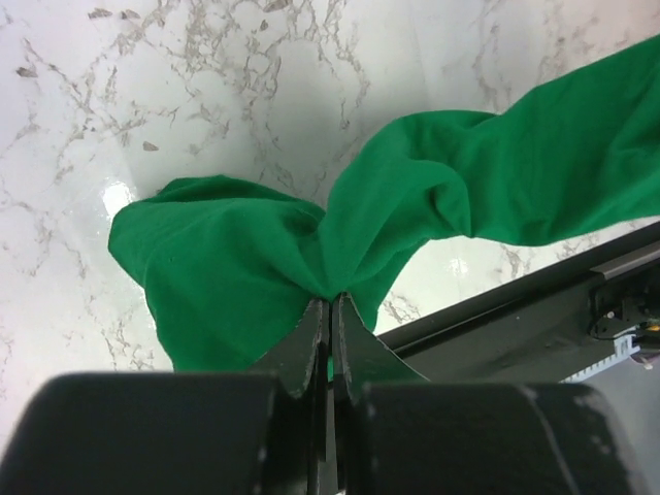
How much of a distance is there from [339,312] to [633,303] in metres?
0.521

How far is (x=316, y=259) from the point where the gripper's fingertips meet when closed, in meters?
0.017

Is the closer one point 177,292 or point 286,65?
point 177,292

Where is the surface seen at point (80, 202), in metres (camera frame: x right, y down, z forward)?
(-0.185, -0.034, 0.290)

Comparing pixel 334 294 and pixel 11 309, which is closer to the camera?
pixel 334 294

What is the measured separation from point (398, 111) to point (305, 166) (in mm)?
98

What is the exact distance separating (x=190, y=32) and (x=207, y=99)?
0.156ft

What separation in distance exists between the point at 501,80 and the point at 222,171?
0.277m

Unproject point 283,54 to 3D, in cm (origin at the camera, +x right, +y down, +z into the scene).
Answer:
(-4.2, -15.4, 31.7)

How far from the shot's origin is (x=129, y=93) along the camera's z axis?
0.288 metres

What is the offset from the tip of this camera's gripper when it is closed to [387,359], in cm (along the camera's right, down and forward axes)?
(1.2, 0.5, -6.4)

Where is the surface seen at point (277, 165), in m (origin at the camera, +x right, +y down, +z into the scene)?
(-0.047, -0.069, 0.331)

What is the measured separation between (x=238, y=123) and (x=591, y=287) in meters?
0.435

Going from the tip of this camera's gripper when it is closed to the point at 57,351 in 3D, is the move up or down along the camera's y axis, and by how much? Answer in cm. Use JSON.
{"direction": "down", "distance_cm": 5.9}

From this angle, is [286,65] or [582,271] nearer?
[286,65]

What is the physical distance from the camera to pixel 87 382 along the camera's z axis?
34 mm

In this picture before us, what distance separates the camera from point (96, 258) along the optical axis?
0.300m

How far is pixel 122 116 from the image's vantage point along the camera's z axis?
0.289 m

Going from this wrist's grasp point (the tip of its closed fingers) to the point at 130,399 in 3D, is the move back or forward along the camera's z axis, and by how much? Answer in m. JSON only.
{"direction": "back", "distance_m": 0.117}

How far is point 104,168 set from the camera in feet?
0.955

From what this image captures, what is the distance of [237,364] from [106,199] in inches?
8.03

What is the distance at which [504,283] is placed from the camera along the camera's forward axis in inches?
17.09

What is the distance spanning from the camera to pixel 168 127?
0.300m

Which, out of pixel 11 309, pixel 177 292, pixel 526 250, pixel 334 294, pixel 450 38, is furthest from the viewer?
pixel 526 250

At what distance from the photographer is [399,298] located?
0.393 m

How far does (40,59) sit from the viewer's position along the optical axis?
0.877 ft

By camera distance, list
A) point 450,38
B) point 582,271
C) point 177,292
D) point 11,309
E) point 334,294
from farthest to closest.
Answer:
point 582,271 → point 450,38 → point 11,309 → point 177,292 → point 334,294
